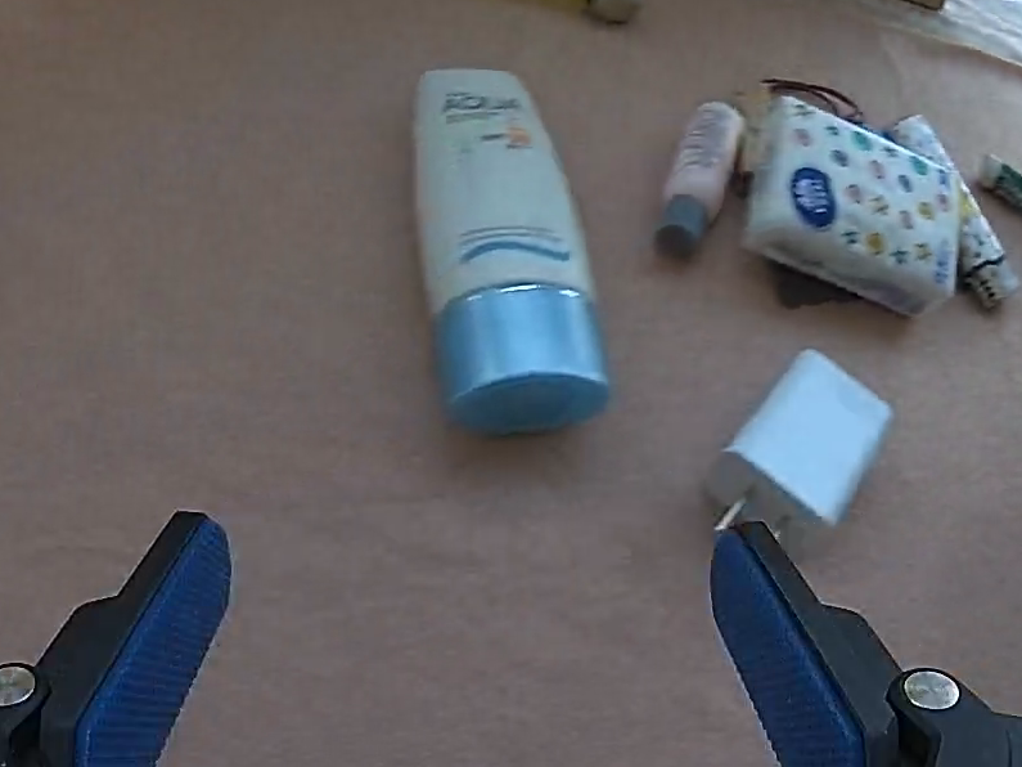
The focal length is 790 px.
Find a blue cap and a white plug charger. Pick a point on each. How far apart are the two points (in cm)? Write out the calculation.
Blue cap: pixel (519, 353), depth ≈ 19.6 cm
White plug charger: pixel (791, 469), depth ≈ 18.7 cm
Difference across the image ≈ 7.5 cm
Depth difference = 19.6 - 18.7 = 0.9 cm
Straight-line distance = √(difference across the image² + depth difference²) = √(7.5² + 0.9²) = 7.6 cm
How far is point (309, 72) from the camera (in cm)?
30.3
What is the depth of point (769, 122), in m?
0.259
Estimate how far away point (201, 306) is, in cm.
22.8
